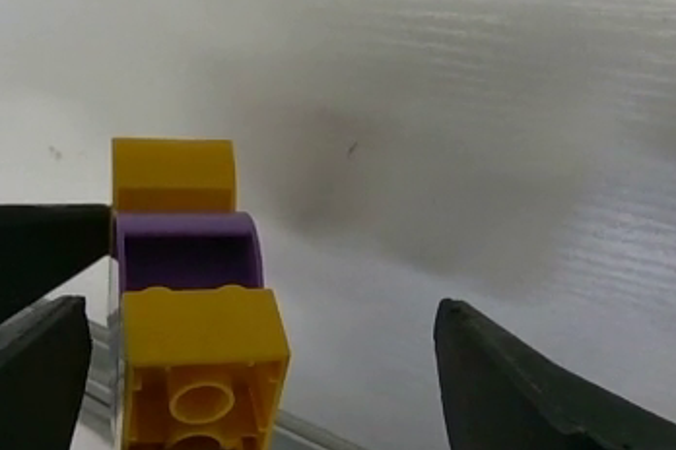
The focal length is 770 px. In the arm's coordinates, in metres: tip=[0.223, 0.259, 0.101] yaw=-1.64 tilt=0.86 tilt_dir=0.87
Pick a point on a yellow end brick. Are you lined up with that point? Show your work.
Yellow end brick: at (162, 175)
Spot straight below the gripper: (259, 317)
Offset right in the picture ≈ -0.057 m
Offset up in the picture ≈ 0.010 m
Picture right, in the arm's axes = (cos(yaw), sin(yaw)) = (cos(-1.64), sin(-1.64)) = (-0.069, -0.998)
Picture up, in the arm's axes = (-sin(yaw), cos(yaw)) = (0.998, -0.069)
Move = offset right × picture right + offset up × picture up = -0.057 × (-0.069, -0.998) + 0.010 × (0.998, -0.069) = (0.014, 0.056) m
Goal = tip + move = (0.223, 0.259) + (0.014, 0.056) = (0.237, 0.315) m
Length of the move = √(0.014² + 0.056²) = 0.058 m
Lined up (within 0.02 m)? 0.058 ≥ 0.02, so no
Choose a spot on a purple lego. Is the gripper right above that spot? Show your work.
Purple lego: at (179, 253)
Spot straight below the gripper: (259, 317)
Offset right in the picture ≈ -0.034 m
Offset up in the picture ≈ 0.001 m
Picture right, in the arm's axes = (cos(yaw), sin(yaw)) = (cos(-1.64), sin(-1.64)) = (-0.069, -0.998)
Picture up, in the arm's axes = (-sin(yaw), cos(yaw)) = (0.998, -0.069)
Move = offset right × picture right + offset up × picture up = -0.034 × (-0.069, -0.998) + 0.001 × (0.998, -0.069) = (0.003, 0.034) m
Goal = tip + move = (0.223, 0.259) + (0.003, 0.034) = (0.226, 0.293) m
Length of the move = √(0.003² + 0.034²) = 0.034 m
Lined up (within 0.02 m)? 0.034 ≥ 0.02, so no
